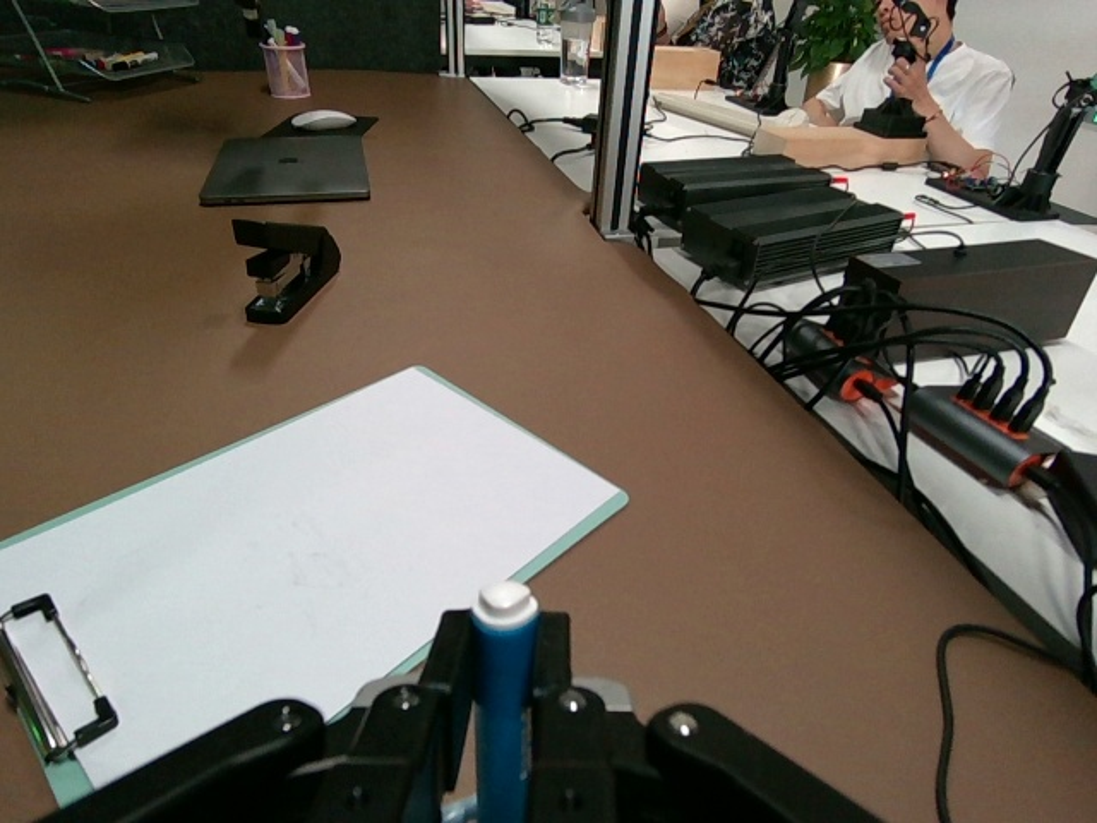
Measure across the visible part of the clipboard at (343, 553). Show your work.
Physical span ≈ 28.1 cm
Edge pixels: (95, 660), (568, 457)
Apparent span = √((568 − 95)² + (660 − 457)²) = 515 px
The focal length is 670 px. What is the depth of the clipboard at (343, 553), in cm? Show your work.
Distance from the camera = focal length × physical span / apparent span = 670 × 28.1 / 515 = 36.6 cm
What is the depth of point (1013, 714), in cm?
31.5
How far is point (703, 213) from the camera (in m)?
0.751
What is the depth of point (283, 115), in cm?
128.4
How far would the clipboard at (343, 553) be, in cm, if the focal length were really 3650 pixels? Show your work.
Distance from the camera = focal length × physical span / apparent span = 3650 × 28.1 / 515 = 199.2 cm
